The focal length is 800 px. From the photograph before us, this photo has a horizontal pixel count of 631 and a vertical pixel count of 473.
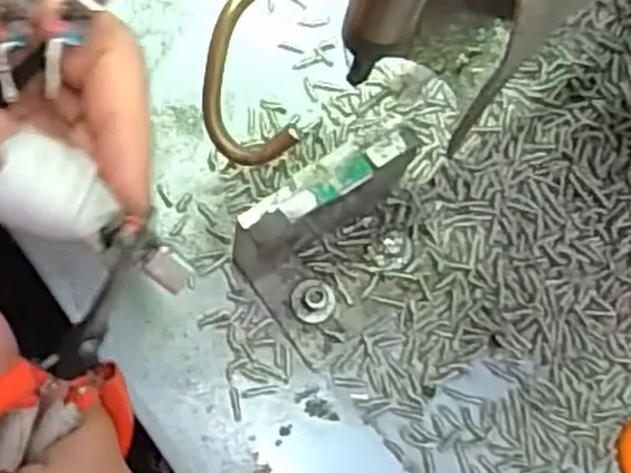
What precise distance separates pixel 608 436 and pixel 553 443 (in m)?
0.015

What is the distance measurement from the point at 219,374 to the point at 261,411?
0.051ft

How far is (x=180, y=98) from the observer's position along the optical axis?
0.241m

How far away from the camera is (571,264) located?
0.240 m

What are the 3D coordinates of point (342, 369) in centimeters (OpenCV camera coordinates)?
(0.7, 3.7, 22.4)

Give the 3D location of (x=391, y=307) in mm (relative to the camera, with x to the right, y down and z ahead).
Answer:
(21, 20, 230)

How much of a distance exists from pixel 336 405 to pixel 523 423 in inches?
2.03

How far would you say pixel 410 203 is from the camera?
23.9 centimetres

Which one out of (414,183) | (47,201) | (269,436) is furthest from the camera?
(414,183)

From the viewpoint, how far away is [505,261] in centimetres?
23.8

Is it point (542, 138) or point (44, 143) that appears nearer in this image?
point (44, 143)

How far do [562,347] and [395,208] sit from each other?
0.200 feet

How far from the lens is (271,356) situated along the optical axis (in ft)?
0.732

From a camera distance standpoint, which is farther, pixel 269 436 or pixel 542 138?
pixel 542 138

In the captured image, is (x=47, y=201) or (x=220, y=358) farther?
(x=220, y=358)

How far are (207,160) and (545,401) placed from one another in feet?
0.388

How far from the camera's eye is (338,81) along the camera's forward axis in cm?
25.1

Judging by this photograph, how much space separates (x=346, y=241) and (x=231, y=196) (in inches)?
1.43

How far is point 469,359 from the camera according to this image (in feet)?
0.753

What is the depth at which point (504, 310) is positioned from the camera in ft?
0.769

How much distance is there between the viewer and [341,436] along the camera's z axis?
0.721 ft

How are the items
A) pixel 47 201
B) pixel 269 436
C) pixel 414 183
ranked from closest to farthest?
1. pixel 47 201
2. pixel 269 436
3. pixel 414 183

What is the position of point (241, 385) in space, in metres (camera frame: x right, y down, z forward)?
(-0.021, 0.042, 0.220)
